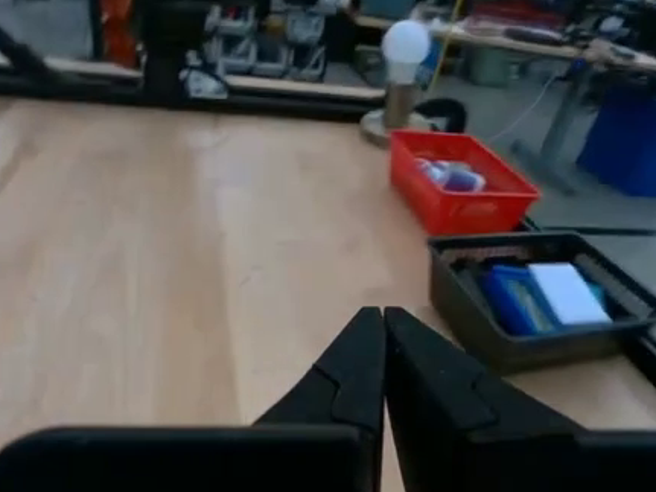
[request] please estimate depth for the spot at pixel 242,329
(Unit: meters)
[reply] The camera is 0.341 meters from the spot at pixel 242,329.
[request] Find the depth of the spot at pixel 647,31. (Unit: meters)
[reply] Maybe 3.633 meters.
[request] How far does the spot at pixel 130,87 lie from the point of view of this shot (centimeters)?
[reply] Somewhere near 65.3 centimeters.
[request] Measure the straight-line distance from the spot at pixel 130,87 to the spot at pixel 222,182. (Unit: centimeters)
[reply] roughly 25.2 centimeters
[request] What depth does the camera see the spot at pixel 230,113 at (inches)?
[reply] 26.8 inches or so.
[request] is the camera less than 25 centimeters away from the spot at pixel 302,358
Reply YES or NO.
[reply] NO
